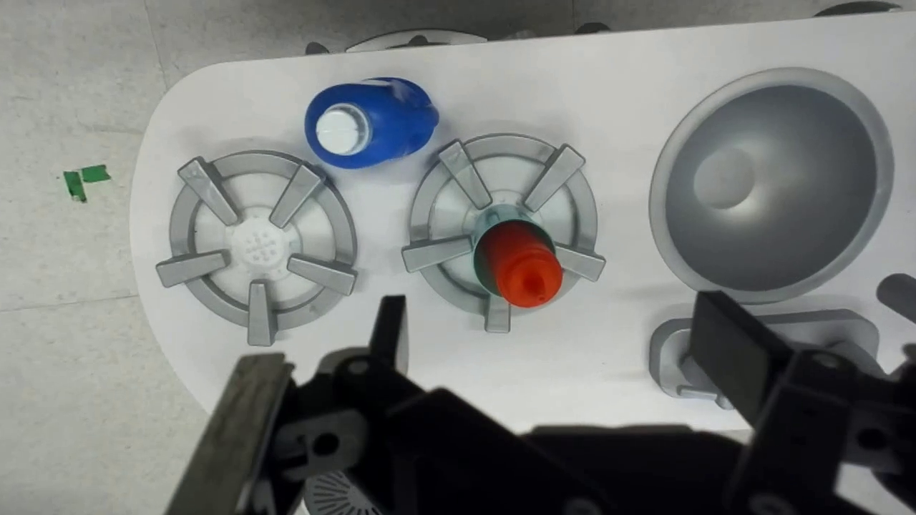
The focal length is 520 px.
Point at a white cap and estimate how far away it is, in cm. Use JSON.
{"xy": [343, 130], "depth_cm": 23.5}
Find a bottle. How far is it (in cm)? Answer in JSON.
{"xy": [529, 276], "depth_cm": 26.5}
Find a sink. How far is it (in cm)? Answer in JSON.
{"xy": [662, 178], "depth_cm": 36.6}
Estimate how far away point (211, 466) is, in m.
0.083
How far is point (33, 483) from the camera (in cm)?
96.4
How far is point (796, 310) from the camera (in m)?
0.393
